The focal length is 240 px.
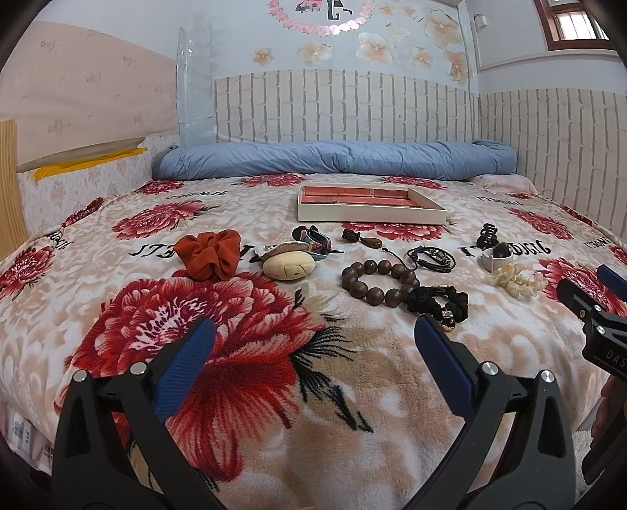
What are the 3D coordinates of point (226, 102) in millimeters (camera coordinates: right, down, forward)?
(-561, -950, 1280)

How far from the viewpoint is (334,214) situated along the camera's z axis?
1.577 ft

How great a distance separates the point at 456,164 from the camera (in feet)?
3.33

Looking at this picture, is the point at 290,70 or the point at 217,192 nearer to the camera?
the point at 217,192

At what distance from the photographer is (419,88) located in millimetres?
1238

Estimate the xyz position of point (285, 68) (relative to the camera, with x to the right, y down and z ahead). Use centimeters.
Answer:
(-17.4, -113.3, 119.9)

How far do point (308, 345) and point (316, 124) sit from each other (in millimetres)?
1461

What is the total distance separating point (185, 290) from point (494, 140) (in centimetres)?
184.1

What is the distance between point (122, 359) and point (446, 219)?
653 mm

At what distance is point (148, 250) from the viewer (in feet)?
1.21

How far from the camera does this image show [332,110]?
4.372 ft

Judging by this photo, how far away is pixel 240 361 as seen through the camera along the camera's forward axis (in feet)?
0.56

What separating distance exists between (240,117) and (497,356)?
64.23 inches

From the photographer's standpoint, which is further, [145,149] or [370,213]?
[145,149]

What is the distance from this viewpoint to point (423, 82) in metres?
1.22

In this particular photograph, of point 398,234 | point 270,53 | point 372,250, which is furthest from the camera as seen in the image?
point 270,53

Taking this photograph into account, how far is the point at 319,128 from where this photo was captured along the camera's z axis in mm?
1384
